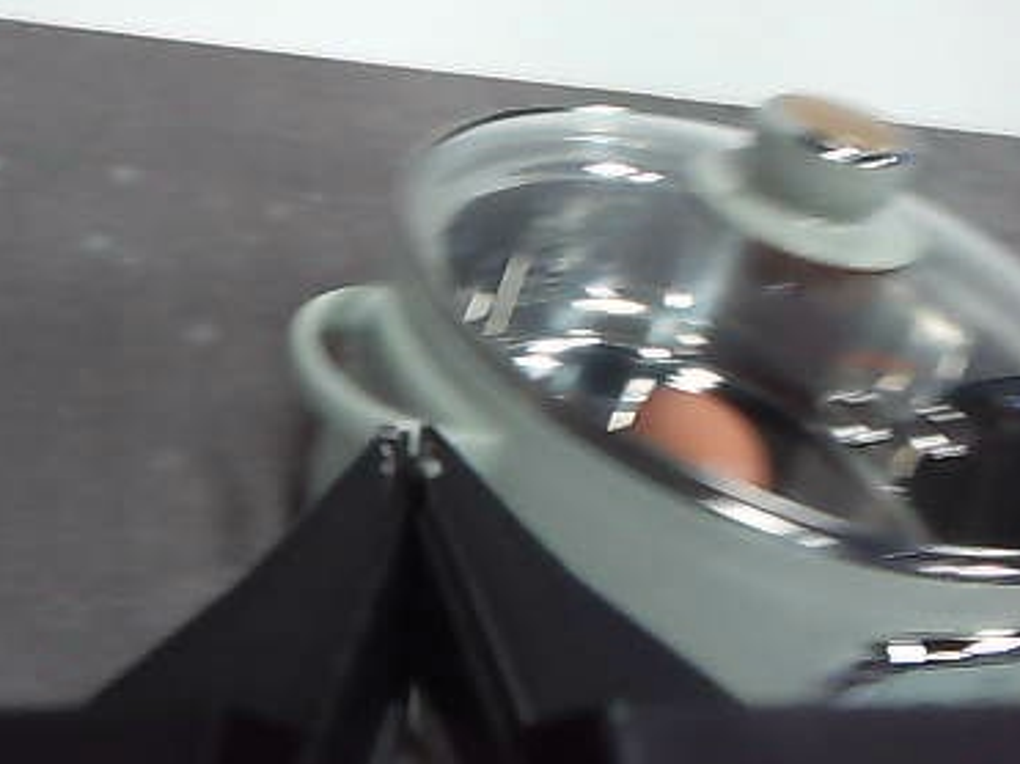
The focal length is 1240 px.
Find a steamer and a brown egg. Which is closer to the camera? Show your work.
Steamer: at (663, 545), depth ≈ 28.9 cm
Brown egg: at (702, 432), depth ≈ 39.9 cm
Compare the depths: 28.9 < 39.9
Closer to the camera: steamer
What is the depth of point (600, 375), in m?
0.478
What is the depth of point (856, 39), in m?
0.969
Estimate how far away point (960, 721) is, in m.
0.057
